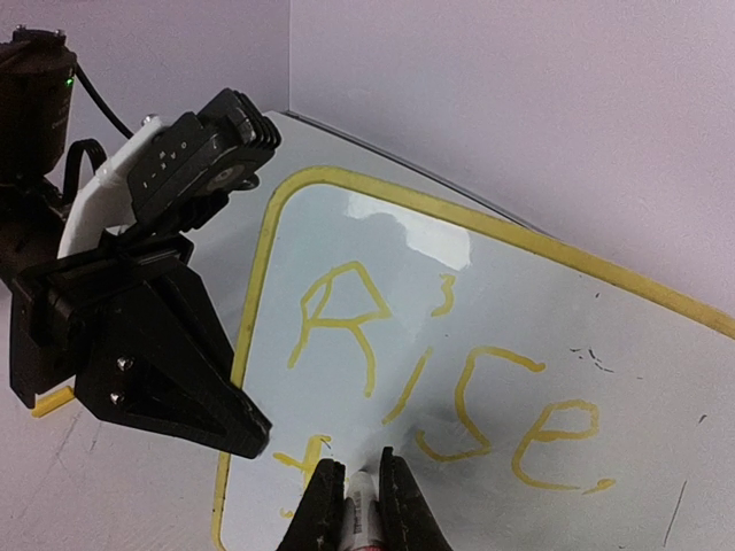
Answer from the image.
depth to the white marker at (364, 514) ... 7 centimeters
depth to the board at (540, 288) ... 11 centimeters
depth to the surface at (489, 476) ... 12 centimeters
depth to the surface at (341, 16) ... 53 centimeters
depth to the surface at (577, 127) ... 39 centimeters
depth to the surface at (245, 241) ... 41 centimeters
